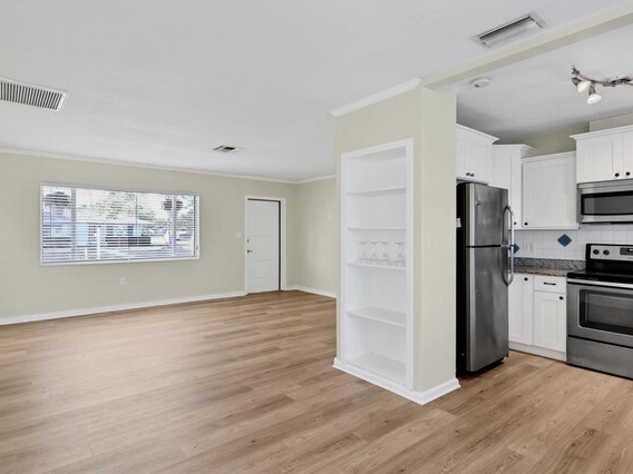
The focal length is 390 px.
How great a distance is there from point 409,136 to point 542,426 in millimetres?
2263

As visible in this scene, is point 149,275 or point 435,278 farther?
point 149,275

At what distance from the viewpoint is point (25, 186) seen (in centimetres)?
554

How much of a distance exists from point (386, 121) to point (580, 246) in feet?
9.05

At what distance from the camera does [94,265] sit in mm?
6088

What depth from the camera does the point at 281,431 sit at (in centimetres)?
256

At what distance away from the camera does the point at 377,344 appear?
3.76m

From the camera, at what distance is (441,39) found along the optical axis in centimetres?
236

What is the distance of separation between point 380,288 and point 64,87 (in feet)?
10.5

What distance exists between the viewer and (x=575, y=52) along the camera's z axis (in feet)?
8.55

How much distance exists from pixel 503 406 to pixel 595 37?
2.58m

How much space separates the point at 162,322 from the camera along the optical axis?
5.56 meters

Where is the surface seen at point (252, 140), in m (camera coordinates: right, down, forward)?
(-0.80, -1.20, 4.85)

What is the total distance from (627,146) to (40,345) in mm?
6468

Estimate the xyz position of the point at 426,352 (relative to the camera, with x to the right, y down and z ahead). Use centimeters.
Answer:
(85, 89, 300)

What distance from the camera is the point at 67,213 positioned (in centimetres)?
585

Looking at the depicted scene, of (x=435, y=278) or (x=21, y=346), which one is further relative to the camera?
(x=21, y=346)

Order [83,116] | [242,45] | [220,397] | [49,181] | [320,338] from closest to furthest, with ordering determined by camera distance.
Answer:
[242,45]
[220,397]
[83,116]
[320,338]
[49,181]

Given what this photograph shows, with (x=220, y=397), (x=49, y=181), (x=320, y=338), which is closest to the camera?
(x=220, y=397)

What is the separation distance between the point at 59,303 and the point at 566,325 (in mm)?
6607

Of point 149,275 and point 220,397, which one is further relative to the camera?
point 149,275

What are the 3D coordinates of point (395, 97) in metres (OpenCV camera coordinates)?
(0.64, -1.14, 3.16)

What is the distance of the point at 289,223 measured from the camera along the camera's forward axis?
861 centimetres
